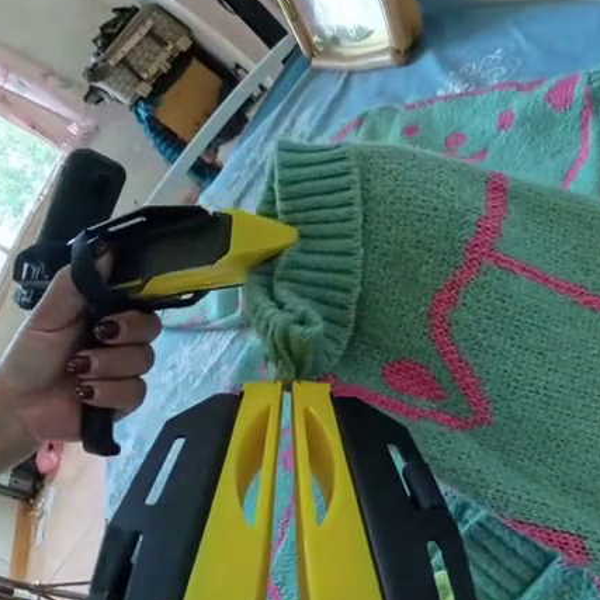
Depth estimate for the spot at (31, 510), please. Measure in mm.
3972 millimeters.
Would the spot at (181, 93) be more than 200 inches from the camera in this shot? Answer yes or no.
No.
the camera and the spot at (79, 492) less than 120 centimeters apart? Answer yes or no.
No.
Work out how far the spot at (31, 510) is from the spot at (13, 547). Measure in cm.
71.0 centimeters.
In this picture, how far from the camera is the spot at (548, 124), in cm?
37.0 centimeters.
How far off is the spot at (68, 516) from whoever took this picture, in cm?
296.3 centimeters.
